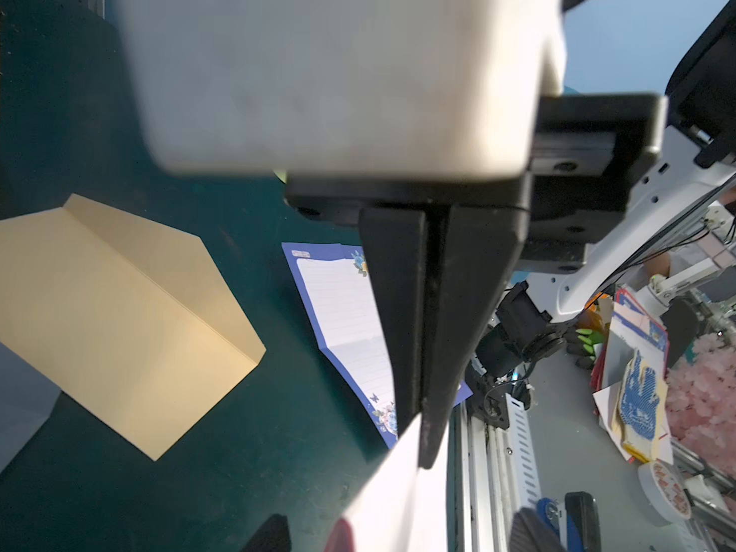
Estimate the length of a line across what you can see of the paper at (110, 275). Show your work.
Actual span ~ 14.2 cm
Opposite edges: (38, 370), (152, 221)
Span in pixels = sqrt((152 - 38)**2 + (370 - 221)**2) = 188 px
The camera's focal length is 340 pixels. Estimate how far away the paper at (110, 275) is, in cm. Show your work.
Depth = focal length * actual span / span in pixels = 340 * 14.2 / 188 = 25.7 cm
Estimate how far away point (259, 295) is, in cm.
35.8
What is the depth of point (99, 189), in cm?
32.5
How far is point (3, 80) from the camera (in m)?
0.334
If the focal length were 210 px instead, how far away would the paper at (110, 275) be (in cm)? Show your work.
Depth = focal length * actual span / span in pixels = 210 * 14.2 / 188 = 15.9 cm
